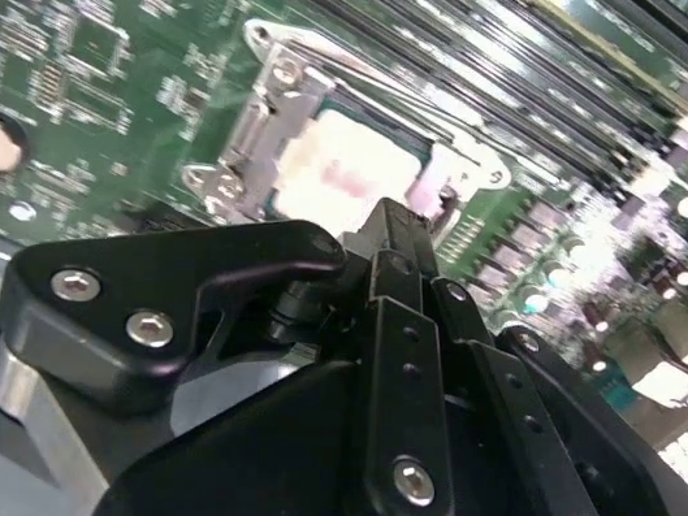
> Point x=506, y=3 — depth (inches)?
about 6.2 inches
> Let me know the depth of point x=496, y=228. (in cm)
about 19.9 centimetres
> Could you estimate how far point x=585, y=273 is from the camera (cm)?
about 20.8 centimetres
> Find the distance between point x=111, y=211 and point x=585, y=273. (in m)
about 0.191 metres
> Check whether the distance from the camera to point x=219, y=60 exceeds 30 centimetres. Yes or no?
no
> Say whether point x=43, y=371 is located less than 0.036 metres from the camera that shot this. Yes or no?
no
